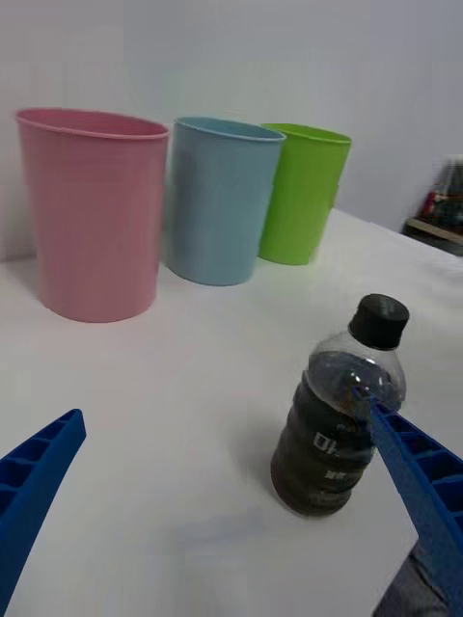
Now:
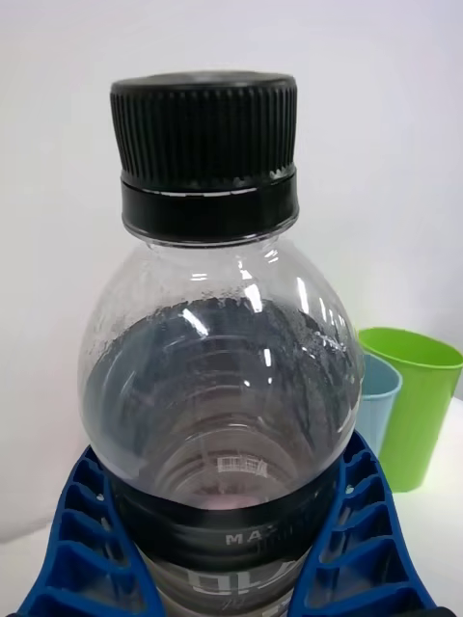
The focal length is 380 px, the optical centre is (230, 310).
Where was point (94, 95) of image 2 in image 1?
out of view
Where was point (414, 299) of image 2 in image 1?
[332, 110]
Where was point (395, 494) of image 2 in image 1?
[289, 265]
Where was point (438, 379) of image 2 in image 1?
[327, 153]
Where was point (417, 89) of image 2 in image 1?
out of view
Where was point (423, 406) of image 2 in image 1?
[313, 180]
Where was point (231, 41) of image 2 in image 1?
out of view
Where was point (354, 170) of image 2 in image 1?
out of view
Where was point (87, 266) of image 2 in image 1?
out of view
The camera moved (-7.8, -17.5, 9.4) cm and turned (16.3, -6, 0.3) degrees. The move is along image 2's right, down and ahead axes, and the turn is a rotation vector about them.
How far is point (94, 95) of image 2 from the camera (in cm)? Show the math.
In image 1: out of view, so can't triangulate
Depth: about 37.4 cm
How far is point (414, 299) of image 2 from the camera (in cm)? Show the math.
In image 1: (332, 110)
Lens distortion: small
Corrected for the turn = (332, 110) rotated by (-16.3, 6, -0.3) degrees = (363, 228)
Disparity in y = 228 - 299 = -71 px
Pixels from centre = 228 - 310 = -82 px
Depth = (focal length * move down - pixels from centre * move ahead) / disparity = (380 * (-17.5) - (-82) * 9.4) / (-71) = (-6650 - (-770.8)) / (-71) = -5879.2 / (-71) = 82.8 cm
